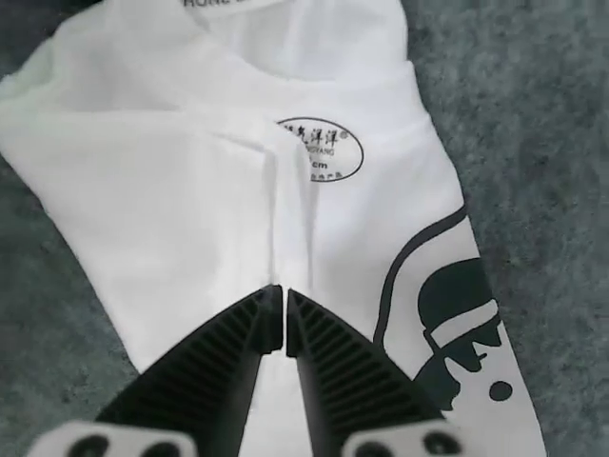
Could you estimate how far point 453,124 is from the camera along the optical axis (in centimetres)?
14.9

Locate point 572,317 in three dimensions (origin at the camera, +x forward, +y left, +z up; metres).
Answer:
(0.179, -0.107, -0.037)

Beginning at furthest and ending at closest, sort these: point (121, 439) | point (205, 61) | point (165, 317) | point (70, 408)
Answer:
point (70, 408), point (165, 317), point (205, 61), point (121, 439)

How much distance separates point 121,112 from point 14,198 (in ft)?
0.169

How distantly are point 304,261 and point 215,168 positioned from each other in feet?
0.141

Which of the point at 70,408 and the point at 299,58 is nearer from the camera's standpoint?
the point at 299,58

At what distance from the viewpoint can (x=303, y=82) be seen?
136mm

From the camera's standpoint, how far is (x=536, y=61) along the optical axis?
144 mm

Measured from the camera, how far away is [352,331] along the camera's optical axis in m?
0.109

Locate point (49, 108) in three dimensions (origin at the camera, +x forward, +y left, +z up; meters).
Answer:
(0.131, 0.080, 0.037)

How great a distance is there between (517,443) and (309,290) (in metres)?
0.131

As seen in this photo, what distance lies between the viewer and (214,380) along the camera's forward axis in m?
0.092

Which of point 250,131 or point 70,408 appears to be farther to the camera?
point 70,408

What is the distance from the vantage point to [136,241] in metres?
0.146

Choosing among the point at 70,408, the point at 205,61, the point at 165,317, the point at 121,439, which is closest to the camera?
the point at 121,439

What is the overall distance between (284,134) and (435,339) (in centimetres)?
9.8

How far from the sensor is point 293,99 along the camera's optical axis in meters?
0.137

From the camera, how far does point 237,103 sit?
0.137 m

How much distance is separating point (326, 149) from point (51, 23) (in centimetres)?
9.3

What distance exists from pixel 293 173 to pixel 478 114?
2.65 inches

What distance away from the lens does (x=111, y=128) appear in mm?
135

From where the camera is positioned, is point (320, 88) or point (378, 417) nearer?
point (378, 417)

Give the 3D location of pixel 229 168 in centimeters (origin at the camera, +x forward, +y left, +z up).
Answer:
(14.1, 2.8, 2.0)
